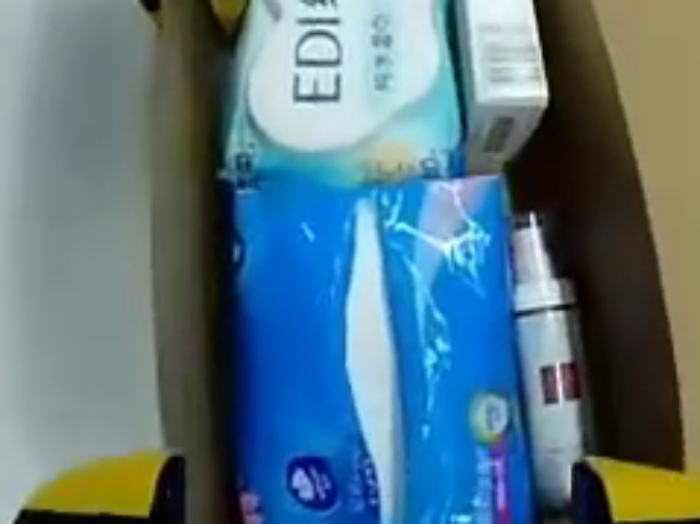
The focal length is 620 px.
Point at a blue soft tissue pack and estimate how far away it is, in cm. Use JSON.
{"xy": [376, 305], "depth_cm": 20.5}
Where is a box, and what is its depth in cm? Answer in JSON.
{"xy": [493, 7], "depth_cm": 23.1}
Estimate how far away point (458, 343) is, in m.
0.200
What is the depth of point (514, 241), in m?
0.246
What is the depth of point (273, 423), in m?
0.196
